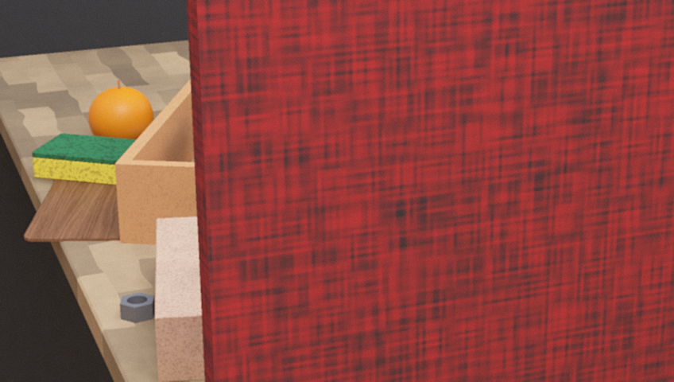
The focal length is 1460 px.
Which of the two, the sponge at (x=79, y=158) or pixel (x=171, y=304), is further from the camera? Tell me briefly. The sponge at (x=79, y=158), I'd say.
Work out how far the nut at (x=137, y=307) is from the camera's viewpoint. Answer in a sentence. Its depth is about 1.143 meters.
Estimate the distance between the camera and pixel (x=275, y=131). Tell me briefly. Somewhere near 0.696 meters.
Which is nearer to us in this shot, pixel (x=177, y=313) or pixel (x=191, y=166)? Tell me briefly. Closer: pixel (x=177, y=313)
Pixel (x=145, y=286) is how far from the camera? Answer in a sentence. The camera is 1.214 meters from pixel (x=145, y=286).
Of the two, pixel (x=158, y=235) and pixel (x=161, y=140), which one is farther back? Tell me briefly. Pixel (x=161, y=140).
